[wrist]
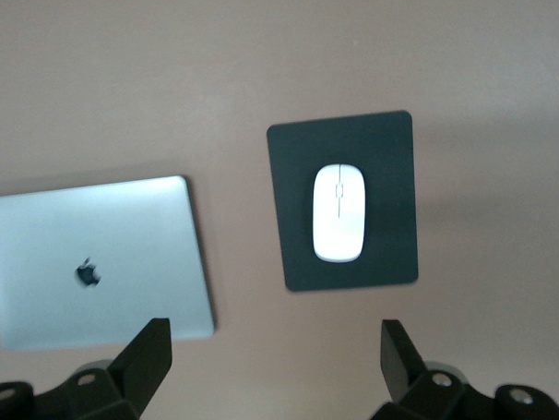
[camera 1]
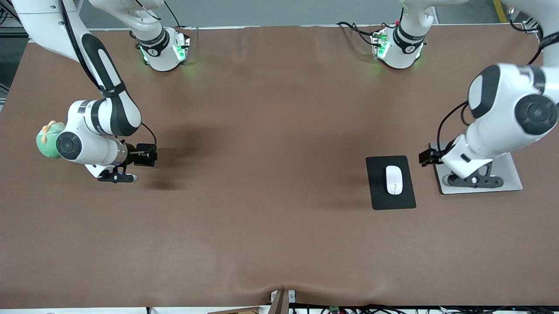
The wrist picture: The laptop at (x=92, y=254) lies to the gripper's left.
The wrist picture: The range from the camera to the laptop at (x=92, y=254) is 45 cm.
